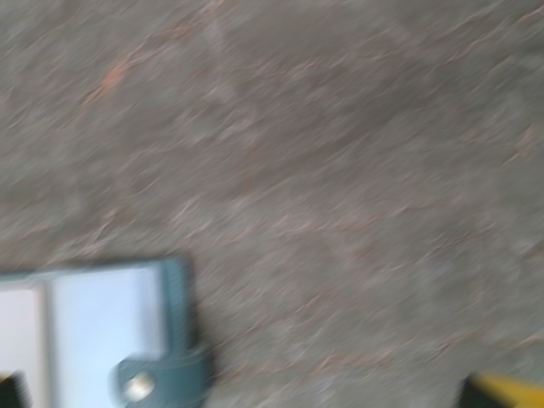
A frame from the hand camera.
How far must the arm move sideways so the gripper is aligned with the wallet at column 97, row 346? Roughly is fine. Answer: left: 70 mm
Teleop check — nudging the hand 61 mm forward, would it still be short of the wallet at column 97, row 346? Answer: yes
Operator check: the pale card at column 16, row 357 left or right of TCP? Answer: left
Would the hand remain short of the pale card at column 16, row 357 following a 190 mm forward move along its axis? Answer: no
